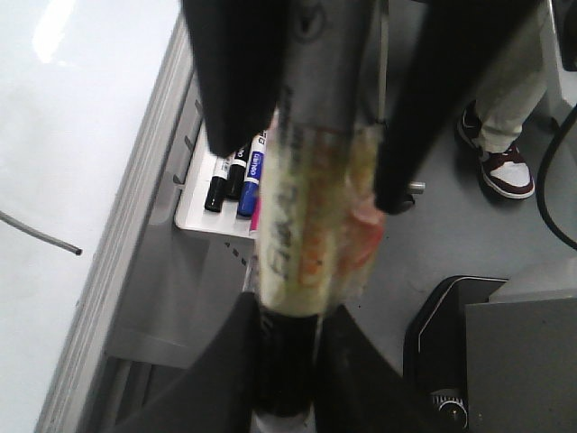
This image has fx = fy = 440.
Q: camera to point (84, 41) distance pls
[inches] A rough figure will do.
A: 9 inches.
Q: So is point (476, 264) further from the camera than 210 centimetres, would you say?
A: No.
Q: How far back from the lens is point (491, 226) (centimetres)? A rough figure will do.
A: 108 centimetres.
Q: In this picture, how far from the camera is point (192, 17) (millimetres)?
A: 70 millimetres.
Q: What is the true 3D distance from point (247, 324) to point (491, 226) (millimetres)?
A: 1109 millimetres.
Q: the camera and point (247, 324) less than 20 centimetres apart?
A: Yes.
